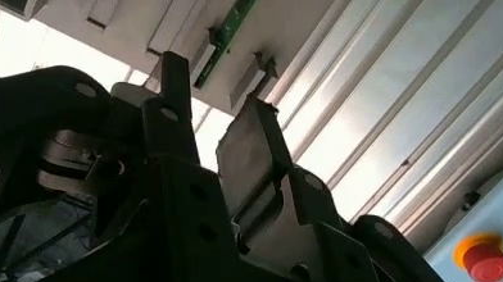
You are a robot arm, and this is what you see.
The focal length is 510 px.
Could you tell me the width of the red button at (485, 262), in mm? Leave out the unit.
28
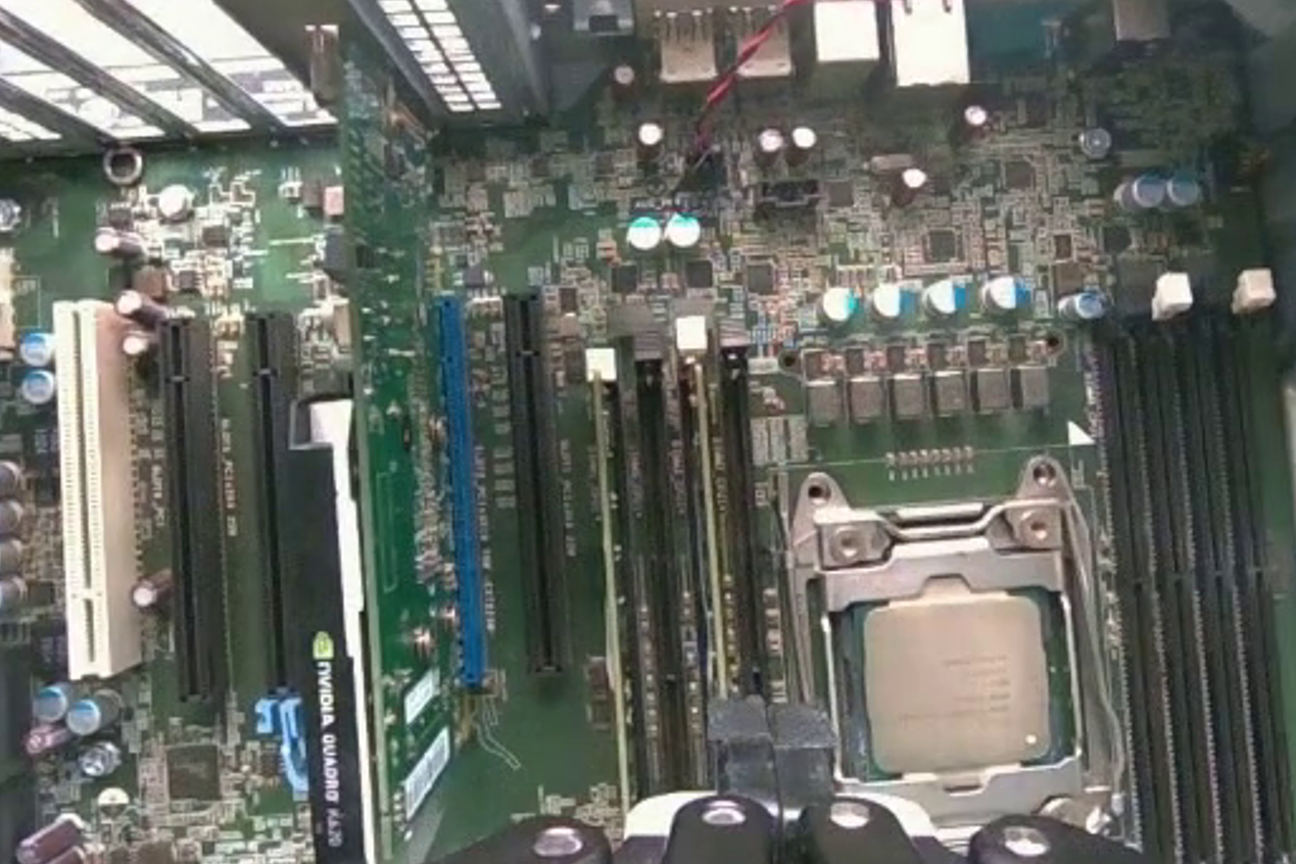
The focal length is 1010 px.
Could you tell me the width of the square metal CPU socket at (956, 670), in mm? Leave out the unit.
43
